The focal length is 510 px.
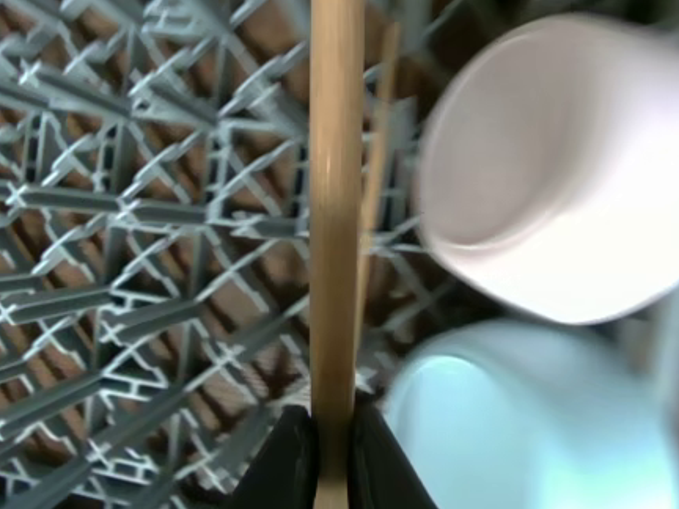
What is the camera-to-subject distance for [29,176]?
0.303m

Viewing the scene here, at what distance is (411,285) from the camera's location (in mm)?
276

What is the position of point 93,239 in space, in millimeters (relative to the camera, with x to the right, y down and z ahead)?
(-149, -9, 303)

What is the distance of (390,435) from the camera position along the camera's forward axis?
0.261ft

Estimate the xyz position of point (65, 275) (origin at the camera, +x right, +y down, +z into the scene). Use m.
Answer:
(-0.169, 0.013, 0.308)

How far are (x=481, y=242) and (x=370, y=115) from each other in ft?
0.389

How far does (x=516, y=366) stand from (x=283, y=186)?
15.8 cm

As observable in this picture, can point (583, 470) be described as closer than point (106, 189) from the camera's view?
Yes

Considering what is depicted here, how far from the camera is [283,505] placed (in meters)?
0.060

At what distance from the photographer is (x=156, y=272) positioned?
0.946 feet

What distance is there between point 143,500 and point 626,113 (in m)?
0.288

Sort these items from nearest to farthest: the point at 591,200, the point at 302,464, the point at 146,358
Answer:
the point at 302,464 → the point at 591,200 → the point at 146,358

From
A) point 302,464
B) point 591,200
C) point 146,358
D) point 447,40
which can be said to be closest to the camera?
point 302,464

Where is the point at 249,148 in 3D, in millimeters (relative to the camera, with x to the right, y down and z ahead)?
(-51, -60, 287)

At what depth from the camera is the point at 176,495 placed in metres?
0.298

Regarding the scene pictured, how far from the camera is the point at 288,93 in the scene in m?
0.282

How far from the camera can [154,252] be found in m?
0.293

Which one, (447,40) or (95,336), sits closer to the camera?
(447,40)

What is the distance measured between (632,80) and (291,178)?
0.169m

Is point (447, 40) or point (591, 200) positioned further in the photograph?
point (447, 40)

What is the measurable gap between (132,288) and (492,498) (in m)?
0.224

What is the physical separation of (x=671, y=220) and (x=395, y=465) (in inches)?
5.41

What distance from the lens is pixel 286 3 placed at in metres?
0.280
